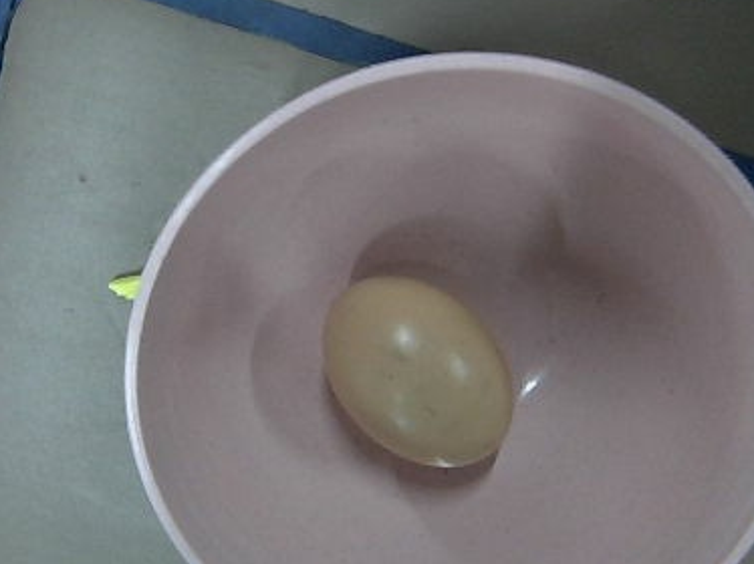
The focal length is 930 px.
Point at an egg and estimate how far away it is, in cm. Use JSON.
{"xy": [416, 367], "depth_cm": 23.8}
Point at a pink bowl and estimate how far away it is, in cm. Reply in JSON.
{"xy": [523, 182], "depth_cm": 24.3}
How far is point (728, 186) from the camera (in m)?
0.20
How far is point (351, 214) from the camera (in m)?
0.25
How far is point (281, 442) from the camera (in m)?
0.26
